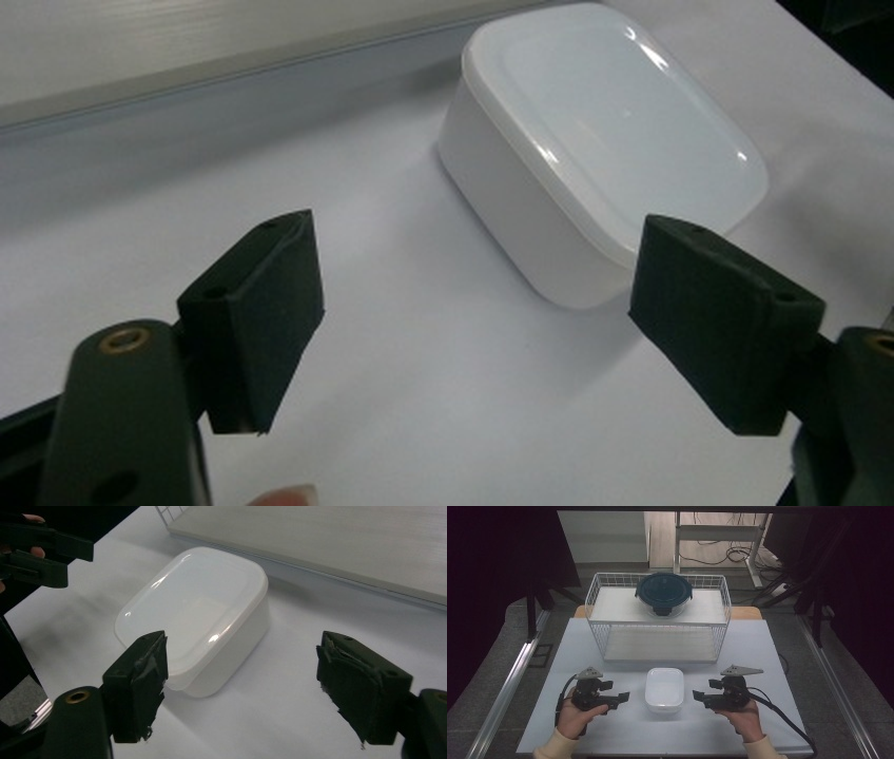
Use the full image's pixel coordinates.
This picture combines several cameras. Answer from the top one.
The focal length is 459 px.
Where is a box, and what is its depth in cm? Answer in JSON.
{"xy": [589, 136], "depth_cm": 17.8}
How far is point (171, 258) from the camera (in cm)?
17.1
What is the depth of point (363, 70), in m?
0.246
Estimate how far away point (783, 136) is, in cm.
34.5
